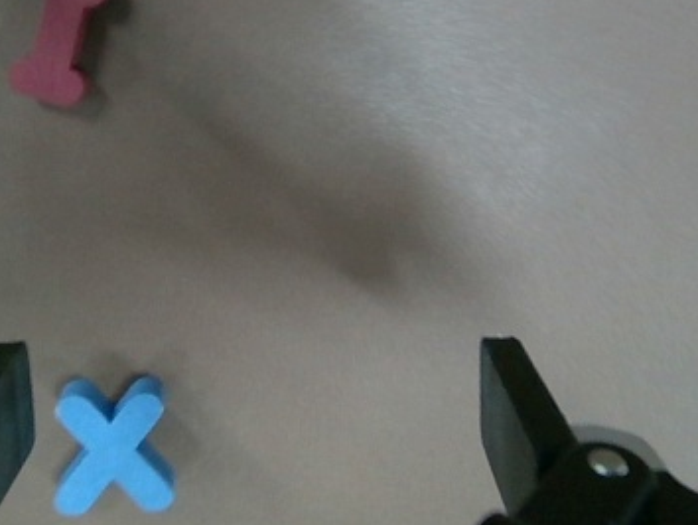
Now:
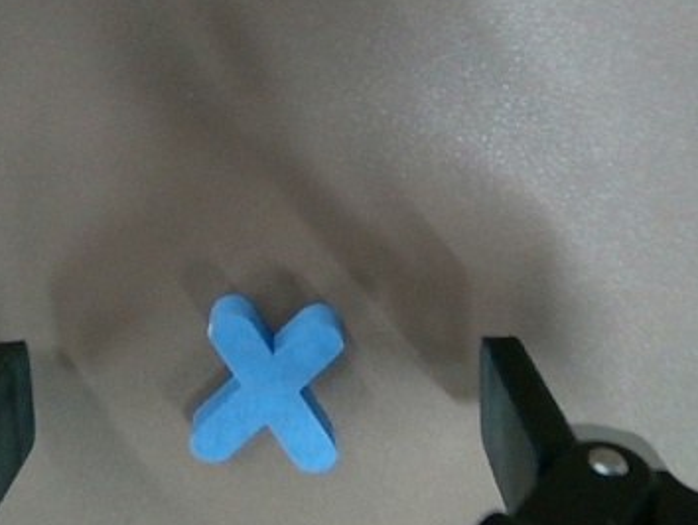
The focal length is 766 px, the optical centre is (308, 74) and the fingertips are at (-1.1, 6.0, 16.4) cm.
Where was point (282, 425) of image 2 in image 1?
[126, 478]
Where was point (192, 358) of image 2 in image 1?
[53, 434]
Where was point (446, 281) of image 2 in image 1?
[254, 343]
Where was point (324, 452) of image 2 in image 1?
[161, 496]
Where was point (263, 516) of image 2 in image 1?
out of view
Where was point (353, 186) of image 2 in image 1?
[160, 278]
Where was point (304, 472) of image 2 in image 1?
[148, 514]
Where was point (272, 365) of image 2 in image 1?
[110, 432]
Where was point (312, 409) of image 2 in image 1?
[150, 462]
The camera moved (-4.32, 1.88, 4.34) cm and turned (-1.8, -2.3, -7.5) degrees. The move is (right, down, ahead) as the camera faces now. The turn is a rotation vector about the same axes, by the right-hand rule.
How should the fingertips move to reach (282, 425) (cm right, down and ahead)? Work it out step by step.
Match in image 1: (126, 478)
Lens distortion: small
Corrected for the turn = (126, 478) rotated by (1.8, 2.3, 7.5) degrees = (112, 420)
Parallax in x = 112 - 282 = -170 px
Pixels from centre = 112 - 308 = -196 px
Depth = (focal length * move right - pixels from centre * move ahead) / parallax = (766 * (-4.32) - (-196) * 4.34) / (-170) = (-3309.12 - (-850.64)) / (-170) = -2458.48 / (-170) = 14.5 cm
Right of the camera = (x - centre x) * depth / focal length = (282 - 308) * 14.5 / 766 = -0.5 cm
Down from the camera = (y - centre y) * depth / focal length = (425 - 74) * 14.5 / 766 = 6.6 cm
From the fingertips = (right, down, depth) - fingertips = (-0.5, 6.6, 14.5) - (-1.1, 6.0, 16.4) = (0.6, 0.6, -1.9) cm
If I closed now, would that point be between the fingertips? yes
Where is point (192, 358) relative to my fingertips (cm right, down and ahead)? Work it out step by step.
Match in image 1: (53, 434)
Lens distortion: small
Corrected for the turn = (53, 434) rotated by (1.8, 2.3, 7.5) degrees = (48, 367)
Parallax in x = 48 - 192 = -144 px
Pixels from centre = 48 - 308 = -260 px
Depth = (focal length * move right - pixels from centre * move ahead) / parallax = (766 * (-4.32) - (-260) * 4.34) / (-144) = (-3309.12 - (-1128.4)) / (-144) = -2180.72 / (-144) = 15.1 cm
Right of the camera = (x - centre x) * depth / focal length = (192 - 308) * 15.1 / 766 = -2.3 cm
Down from the camera = (y - centre y) * depth / focal length = (358 - 74) * 15.1 / 766 = 5.6 cm
From the fingertips = (right, down, depth) - fingertips = (-2.3, 5.6, 15.1) - (-1.1, 6.0, 16.4) = (-1.2, -0.4, -1.3) cm
If I closed now, would that point be between the fingertips? yes
